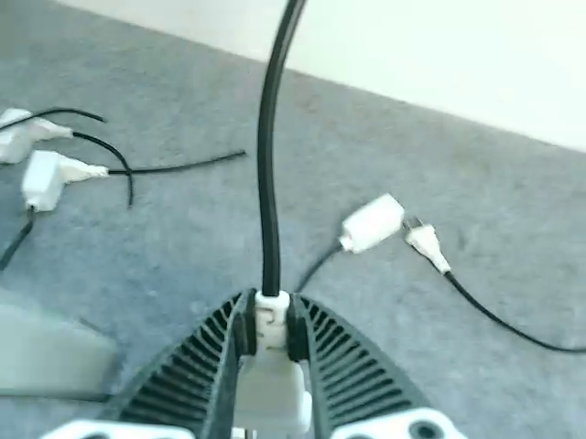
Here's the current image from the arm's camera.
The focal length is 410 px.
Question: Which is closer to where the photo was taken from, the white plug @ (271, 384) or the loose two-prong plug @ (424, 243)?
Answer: It looks like the white plug is nearer.

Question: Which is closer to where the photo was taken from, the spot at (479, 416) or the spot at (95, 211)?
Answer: It looks like the spot at (479, 416) is nearer.

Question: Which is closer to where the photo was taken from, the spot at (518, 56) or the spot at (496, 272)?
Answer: It looks like the spot at (496, 272) is nearer.

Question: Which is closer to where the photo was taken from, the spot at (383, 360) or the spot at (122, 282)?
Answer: It looks like the spot at (383, 360) is nearer.

